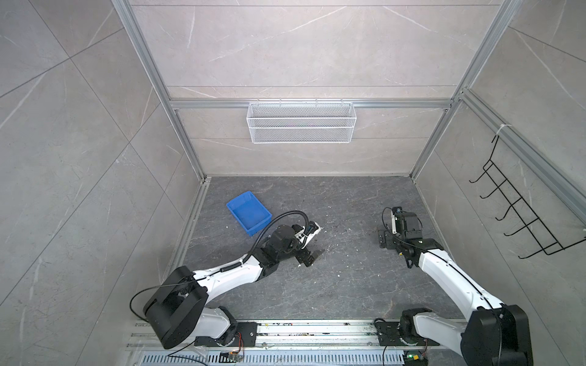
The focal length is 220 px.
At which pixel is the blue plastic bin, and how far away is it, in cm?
(254, 217), 107.6 cm
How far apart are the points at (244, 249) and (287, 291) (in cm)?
26.1
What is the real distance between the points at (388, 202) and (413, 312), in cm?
57.1
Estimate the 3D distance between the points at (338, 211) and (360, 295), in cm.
38.9
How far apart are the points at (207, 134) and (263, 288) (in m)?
0.757
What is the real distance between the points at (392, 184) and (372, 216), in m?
0.261
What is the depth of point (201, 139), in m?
1.094
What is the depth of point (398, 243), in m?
0.701
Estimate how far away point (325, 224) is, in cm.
103.8
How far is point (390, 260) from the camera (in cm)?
92.4
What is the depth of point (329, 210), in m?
1.089
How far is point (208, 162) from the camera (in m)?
1.215
